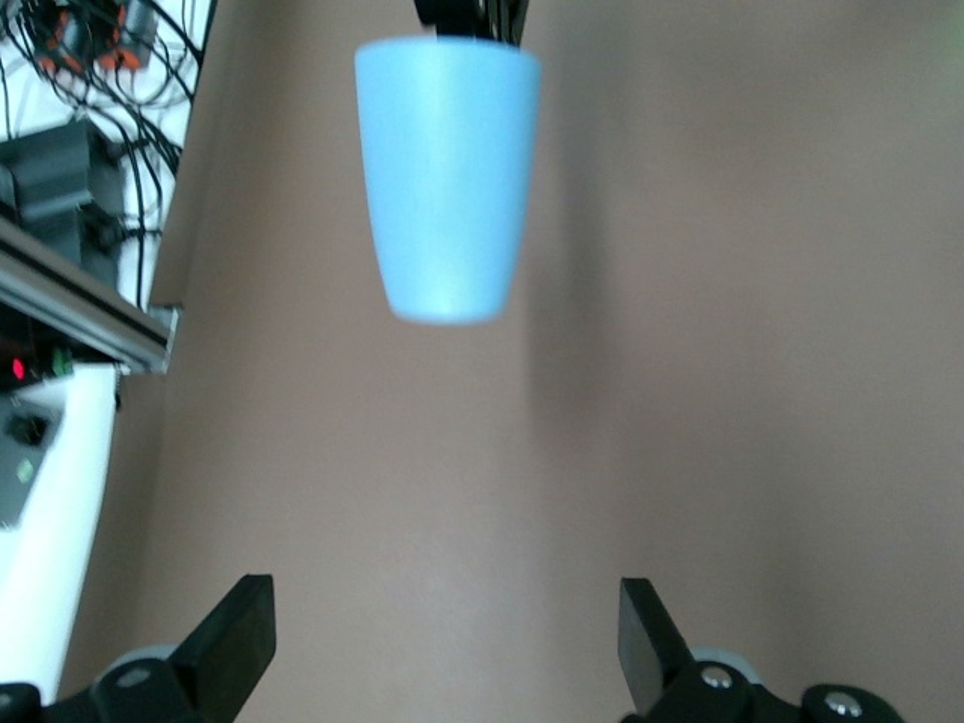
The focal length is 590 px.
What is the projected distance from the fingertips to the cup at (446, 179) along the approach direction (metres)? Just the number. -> 0.114
